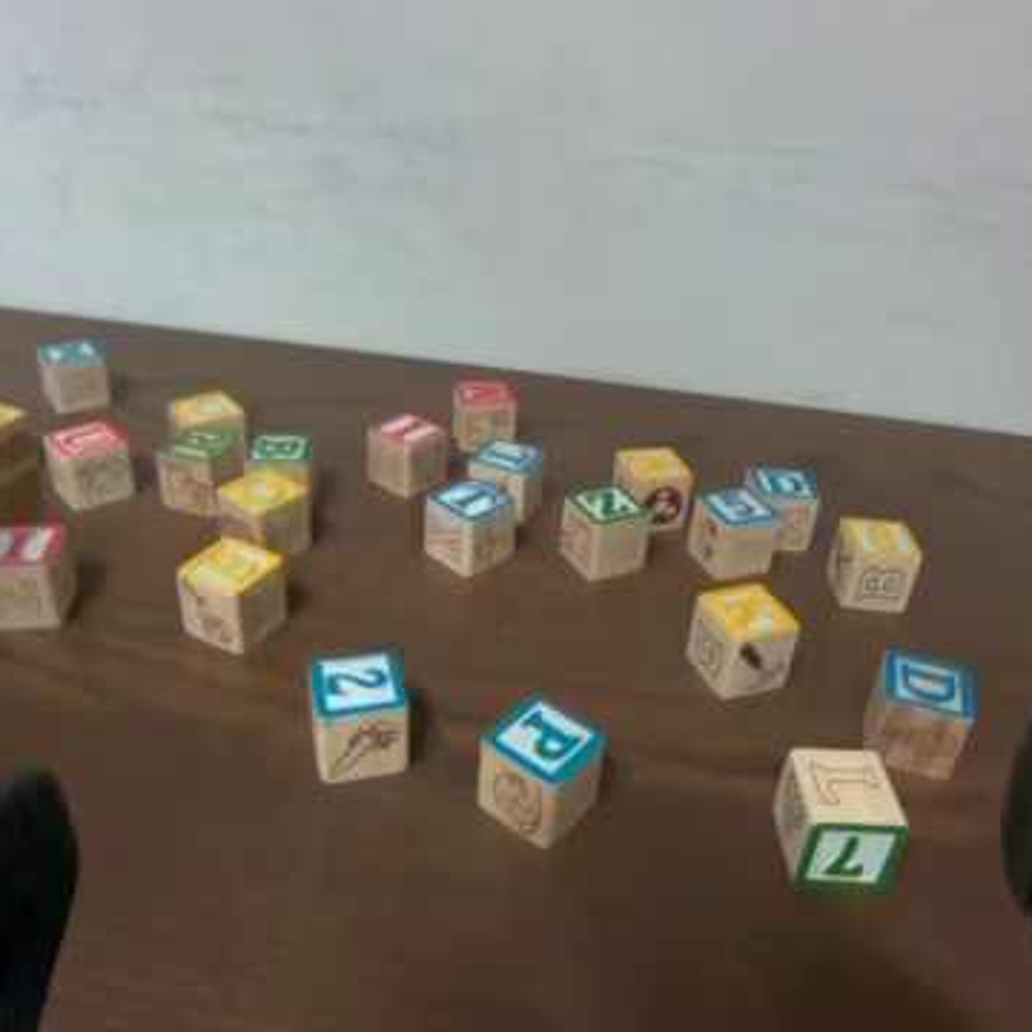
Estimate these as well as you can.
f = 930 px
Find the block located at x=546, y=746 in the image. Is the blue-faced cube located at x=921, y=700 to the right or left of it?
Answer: Right
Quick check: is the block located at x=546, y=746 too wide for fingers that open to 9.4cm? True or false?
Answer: False
